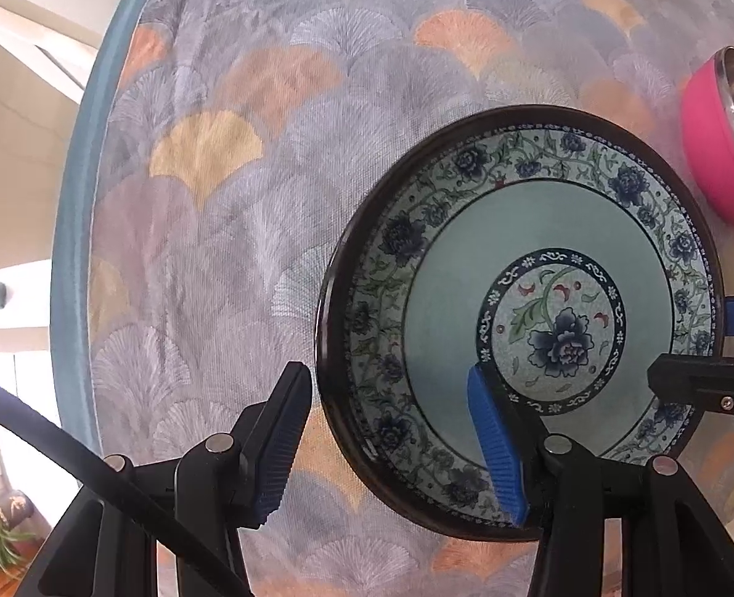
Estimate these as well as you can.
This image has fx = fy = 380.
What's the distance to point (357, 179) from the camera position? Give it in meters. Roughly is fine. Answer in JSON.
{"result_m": 0.16}

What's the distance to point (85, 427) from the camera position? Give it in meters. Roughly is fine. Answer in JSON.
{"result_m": 0.15}

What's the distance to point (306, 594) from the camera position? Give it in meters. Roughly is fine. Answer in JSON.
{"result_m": 0.16}

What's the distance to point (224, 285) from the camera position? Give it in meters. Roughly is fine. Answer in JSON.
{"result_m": 0.16}

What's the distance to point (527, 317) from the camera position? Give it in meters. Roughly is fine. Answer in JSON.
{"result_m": 0.13}

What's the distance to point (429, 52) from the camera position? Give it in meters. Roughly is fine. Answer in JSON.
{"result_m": 0.16}

